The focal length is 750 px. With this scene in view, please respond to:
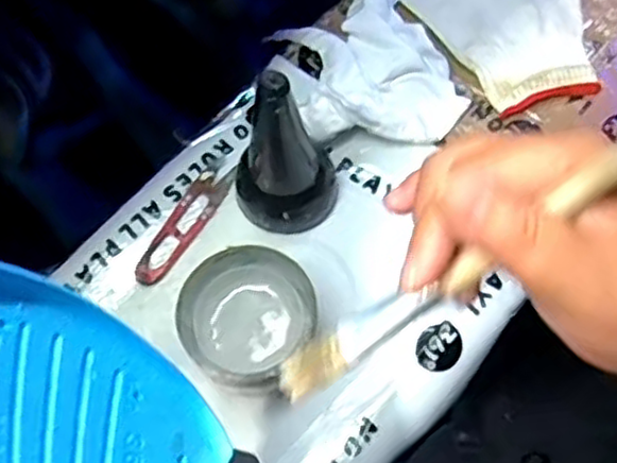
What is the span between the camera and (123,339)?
0.278m

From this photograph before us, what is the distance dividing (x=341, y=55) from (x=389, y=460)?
289mm

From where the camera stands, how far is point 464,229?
21.9cm

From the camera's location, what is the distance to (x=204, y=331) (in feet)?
1.503

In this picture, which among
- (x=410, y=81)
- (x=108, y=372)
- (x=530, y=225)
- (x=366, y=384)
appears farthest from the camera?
(x=410, y=81)

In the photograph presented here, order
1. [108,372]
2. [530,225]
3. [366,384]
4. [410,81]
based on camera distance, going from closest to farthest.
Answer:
[530,225], [108,372], [366,384], [410,81]

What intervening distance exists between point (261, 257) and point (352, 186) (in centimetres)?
10.5

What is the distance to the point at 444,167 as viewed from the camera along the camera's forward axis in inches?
9.44

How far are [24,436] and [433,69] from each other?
1.333 ft

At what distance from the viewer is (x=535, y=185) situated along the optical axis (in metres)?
0.227

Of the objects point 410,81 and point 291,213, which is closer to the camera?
point 291,213

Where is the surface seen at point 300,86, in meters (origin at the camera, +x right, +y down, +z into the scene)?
(-0.006, -0.108, 0.559)

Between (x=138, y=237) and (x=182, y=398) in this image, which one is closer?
(x=182, y=398)

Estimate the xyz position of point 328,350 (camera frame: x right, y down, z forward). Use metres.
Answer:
(0.007, 0.041, 0.257)

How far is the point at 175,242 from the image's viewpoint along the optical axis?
1.686 feet

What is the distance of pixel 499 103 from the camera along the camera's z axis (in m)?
0.547

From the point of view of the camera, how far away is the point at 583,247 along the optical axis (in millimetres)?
219

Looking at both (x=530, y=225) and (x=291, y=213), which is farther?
(x=291, y=213)

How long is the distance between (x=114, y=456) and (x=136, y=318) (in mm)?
243

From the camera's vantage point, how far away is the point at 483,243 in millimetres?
219

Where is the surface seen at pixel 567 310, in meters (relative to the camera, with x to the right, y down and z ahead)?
(0.079, 0.024, 0.224)

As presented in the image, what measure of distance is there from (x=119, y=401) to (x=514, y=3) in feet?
1.481

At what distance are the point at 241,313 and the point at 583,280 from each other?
1.037 feet
